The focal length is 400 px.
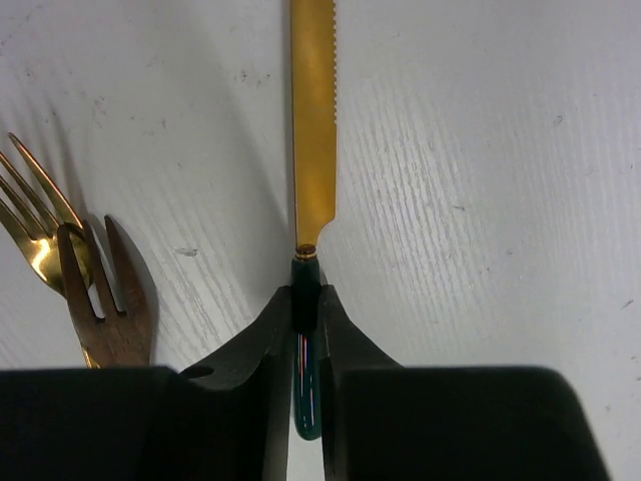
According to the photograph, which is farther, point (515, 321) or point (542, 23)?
point (515, 321)

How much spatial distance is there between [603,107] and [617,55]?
17 mm

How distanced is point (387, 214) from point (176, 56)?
87 millimetres

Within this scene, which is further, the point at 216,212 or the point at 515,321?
the point at 515,321

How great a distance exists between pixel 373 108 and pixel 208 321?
0.323 ft

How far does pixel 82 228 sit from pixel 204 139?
5.2 cm

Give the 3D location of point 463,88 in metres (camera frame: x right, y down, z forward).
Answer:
(0.047, -0.052, 0.133)

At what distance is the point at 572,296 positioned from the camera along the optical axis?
16.5 cm

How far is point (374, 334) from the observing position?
0.529 ft

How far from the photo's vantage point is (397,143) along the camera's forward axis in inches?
5.38

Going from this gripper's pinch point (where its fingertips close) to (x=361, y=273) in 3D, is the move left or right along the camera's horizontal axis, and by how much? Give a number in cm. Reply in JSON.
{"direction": "right", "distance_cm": 2.0}

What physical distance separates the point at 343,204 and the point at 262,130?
3.7cm

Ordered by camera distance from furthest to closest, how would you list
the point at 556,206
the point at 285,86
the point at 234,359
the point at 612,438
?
1. the point at 612,438
2. the point at 556,206
3. the point at 285,86
4. the point at 234,359

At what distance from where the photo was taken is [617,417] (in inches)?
7.52

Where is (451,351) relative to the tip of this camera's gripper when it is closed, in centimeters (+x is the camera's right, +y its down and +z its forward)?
(6.0, 2.7, 1.9)

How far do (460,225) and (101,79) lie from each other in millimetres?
131

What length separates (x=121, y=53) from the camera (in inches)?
4.70

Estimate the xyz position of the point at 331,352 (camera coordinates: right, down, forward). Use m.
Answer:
(0.002, 0.023, 0.085)

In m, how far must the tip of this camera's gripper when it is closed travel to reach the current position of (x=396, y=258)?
0.036

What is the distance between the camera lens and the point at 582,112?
0.139m

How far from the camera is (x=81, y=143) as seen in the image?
127 millimetres

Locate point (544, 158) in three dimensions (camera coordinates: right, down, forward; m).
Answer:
(0.081, -0.031, 0.143)

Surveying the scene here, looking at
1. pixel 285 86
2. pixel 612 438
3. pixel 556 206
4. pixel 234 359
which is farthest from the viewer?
pixel 612 438

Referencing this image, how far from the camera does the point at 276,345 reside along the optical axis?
0.296 feet

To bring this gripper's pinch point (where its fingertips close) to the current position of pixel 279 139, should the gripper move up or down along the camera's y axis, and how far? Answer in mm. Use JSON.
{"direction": "up", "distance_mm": 54}

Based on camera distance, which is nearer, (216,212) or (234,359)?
(234,359)

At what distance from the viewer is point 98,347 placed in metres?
0.142
